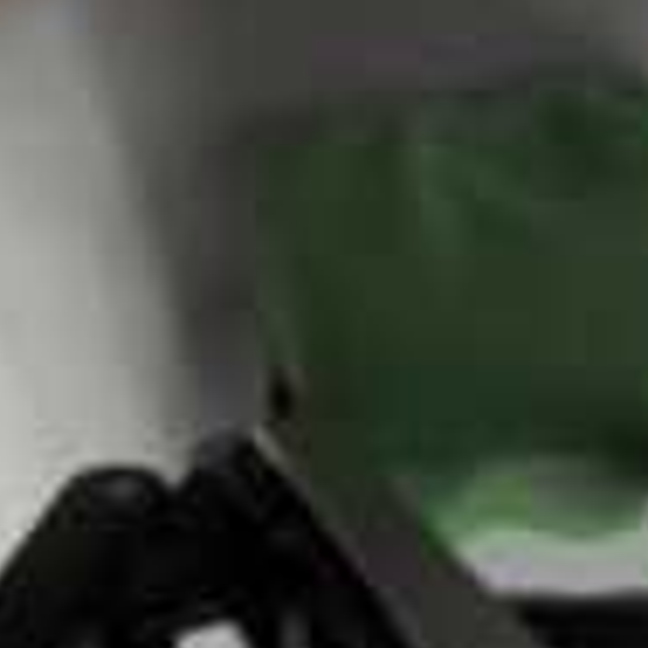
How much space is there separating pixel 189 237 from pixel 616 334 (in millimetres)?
78

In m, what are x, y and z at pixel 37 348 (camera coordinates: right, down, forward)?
(-0.057, 0.005, 0.166)

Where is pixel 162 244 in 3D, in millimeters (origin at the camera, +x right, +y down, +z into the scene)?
(-31, -15, 158)

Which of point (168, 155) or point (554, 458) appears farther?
point (168, 155)

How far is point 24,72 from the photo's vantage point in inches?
5.75

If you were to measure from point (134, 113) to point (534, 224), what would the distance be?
74 mm

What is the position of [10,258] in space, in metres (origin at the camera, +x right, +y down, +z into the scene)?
(-0.060, -0.013, 0.159)

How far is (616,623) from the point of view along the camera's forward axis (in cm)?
8.6

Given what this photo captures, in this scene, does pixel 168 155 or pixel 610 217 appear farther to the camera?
pixel 168 155

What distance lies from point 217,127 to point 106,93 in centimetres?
2.1

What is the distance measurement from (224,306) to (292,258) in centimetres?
3.5

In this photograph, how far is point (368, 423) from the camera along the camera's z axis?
0.126m

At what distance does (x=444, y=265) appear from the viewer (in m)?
0.127

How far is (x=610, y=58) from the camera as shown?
0.145 meters

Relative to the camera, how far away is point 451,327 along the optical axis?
12.6 centimetres

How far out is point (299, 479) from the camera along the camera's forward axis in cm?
10.2

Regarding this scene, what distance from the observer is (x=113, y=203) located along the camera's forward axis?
0.155 metres

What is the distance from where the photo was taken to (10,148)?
151 millimetres

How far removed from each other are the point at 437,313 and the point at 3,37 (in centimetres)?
9.1

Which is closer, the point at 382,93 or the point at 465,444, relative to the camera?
the point at 465,444

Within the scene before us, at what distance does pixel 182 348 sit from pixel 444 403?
0.202 feet
